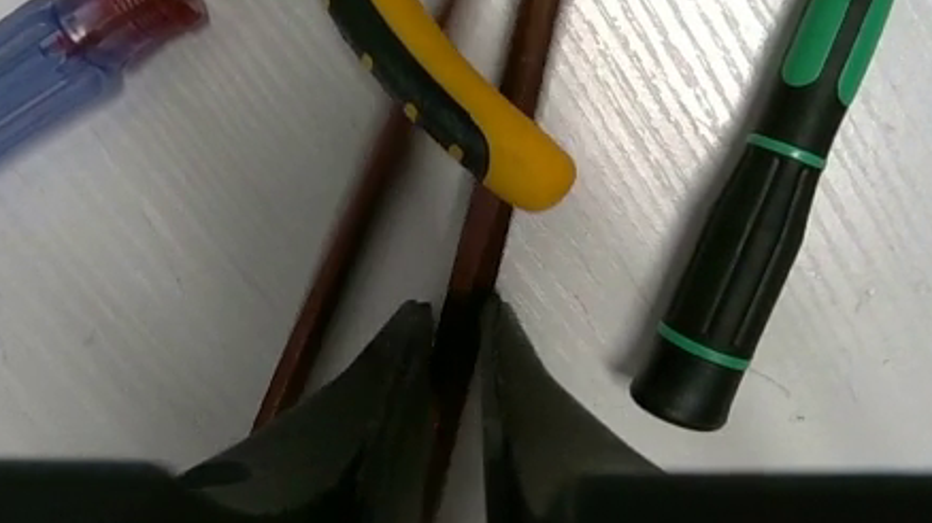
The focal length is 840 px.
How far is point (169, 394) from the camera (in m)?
0.154
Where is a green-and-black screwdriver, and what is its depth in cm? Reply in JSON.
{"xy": [730, 288], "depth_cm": 13.5}
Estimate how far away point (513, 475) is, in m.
0.077
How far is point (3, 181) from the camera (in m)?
0.145
